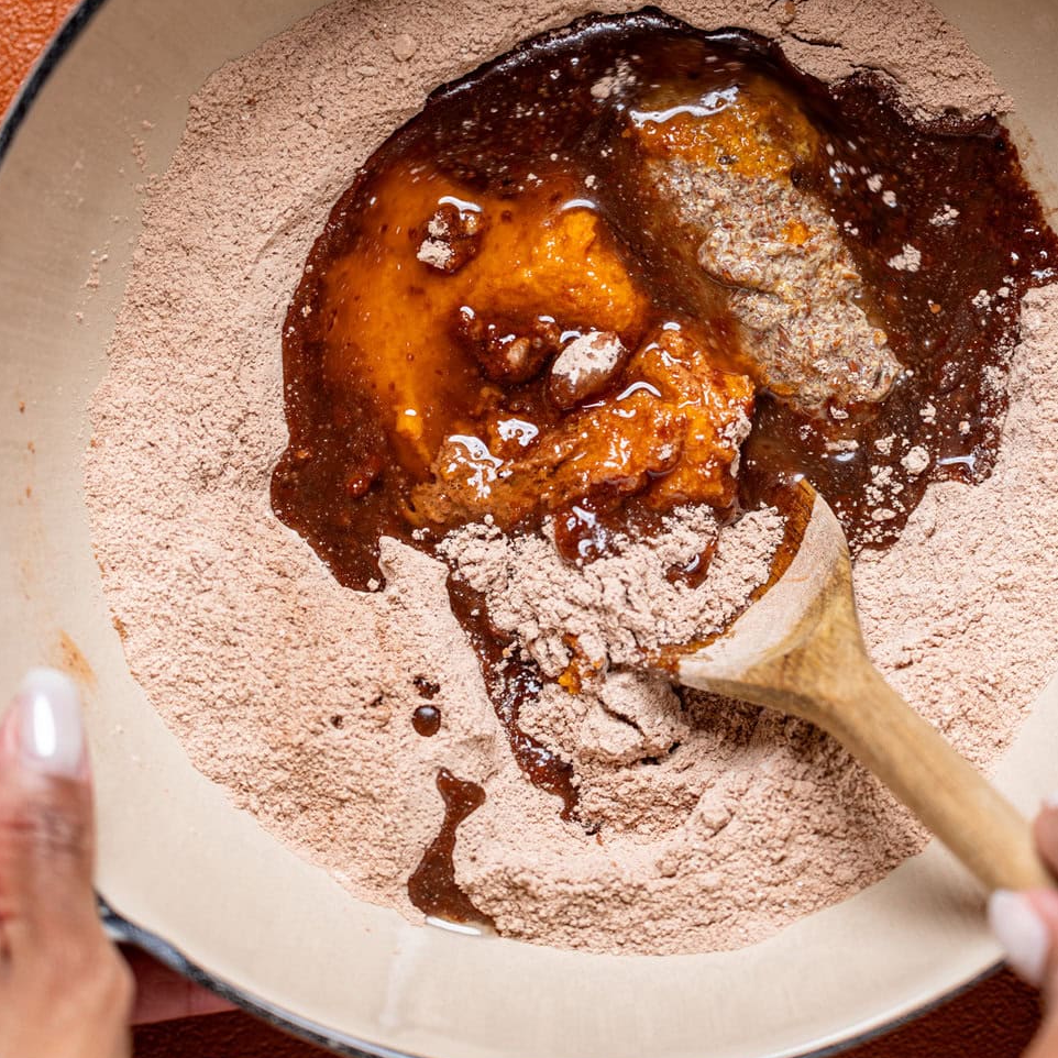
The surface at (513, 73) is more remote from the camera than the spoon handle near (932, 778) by 5.5cm.
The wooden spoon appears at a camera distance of 36.4cm.
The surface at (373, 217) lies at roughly 40.3cm from the camera.
